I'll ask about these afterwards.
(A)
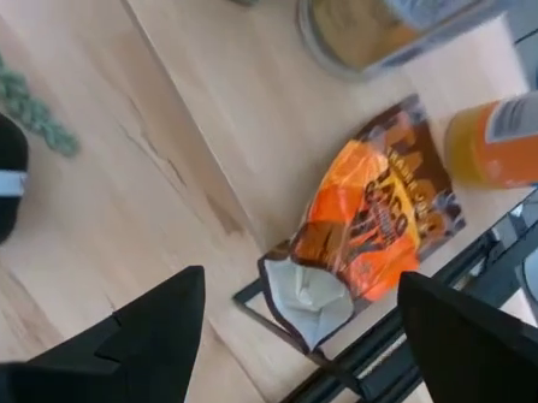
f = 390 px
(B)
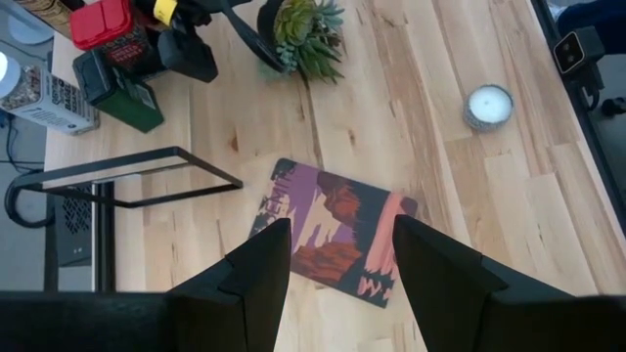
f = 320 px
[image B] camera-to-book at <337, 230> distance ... 18 inches
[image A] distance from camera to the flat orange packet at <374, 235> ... 7 inches
